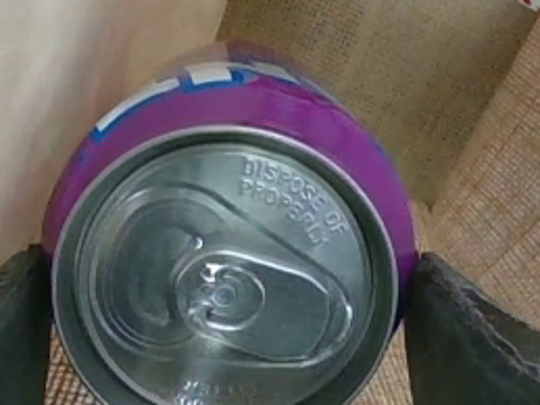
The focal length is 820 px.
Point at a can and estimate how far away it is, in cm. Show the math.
Pixel: (230, 228)
Endpoints: (93, 392), (360, 125)
Apparent size = √((360 − 93)² + (392 − 125)²) = 378 px
True size ≈ 6.1 cm
Depth = focal length × true size ÷ apparent size = 820 × 6.1 ÷ 378 = 13.2 cm
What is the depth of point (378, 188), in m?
0.126
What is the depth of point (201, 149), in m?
0.121
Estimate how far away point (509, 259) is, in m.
0.270
